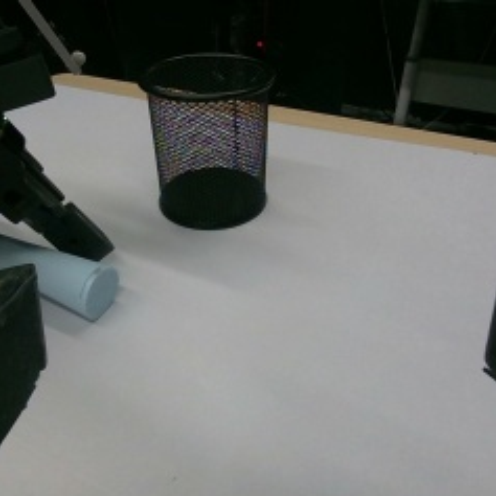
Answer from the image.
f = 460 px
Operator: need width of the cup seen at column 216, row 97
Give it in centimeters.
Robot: Around 7.5 cm.
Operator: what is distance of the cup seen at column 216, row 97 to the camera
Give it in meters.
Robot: Around 0.264 m.
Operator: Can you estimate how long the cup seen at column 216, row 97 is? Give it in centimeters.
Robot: Around 12.7 cm.
